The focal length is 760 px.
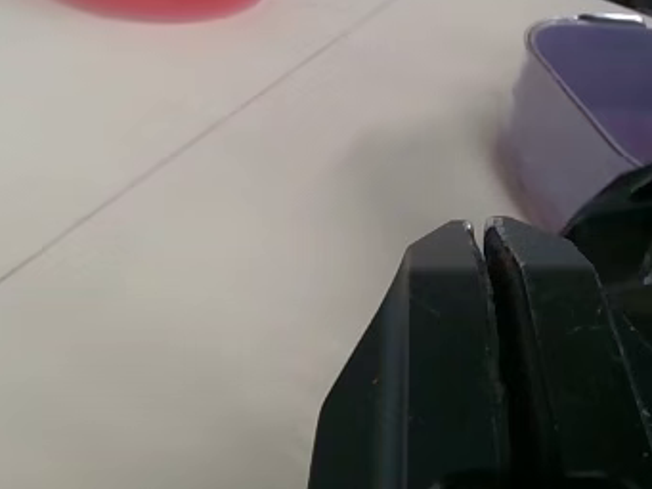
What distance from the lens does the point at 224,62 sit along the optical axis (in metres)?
0.440

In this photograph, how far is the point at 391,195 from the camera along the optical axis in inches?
14.49

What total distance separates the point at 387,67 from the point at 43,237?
9.19 inches

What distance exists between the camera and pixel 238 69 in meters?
0.436

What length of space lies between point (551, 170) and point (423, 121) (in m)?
0.100

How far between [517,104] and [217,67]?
0.571 ft

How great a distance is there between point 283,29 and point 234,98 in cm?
9.2

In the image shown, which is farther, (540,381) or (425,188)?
(425,188)

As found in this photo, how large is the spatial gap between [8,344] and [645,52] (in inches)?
13.83

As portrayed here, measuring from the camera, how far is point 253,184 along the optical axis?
35.9cm

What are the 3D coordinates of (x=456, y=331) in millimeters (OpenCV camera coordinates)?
(11, 8, 66)

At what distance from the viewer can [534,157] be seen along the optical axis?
1.161ft

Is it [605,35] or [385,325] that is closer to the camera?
[385,325]

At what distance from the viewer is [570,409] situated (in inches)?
2.35

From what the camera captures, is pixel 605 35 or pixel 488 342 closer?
pixel 488 342

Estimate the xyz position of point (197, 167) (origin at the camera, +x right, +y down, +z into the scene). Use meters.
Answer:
(-0.060, -0.037, 0.364)

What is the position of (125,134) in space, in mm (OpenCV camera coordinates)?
(-96, -54, 374)

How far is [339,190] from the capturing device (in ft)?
1.197

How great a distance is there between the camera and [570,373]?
6.2 cm

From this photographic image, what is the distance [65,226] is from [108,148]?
0.056 metres

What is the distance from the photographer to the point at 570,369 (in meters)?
0.062
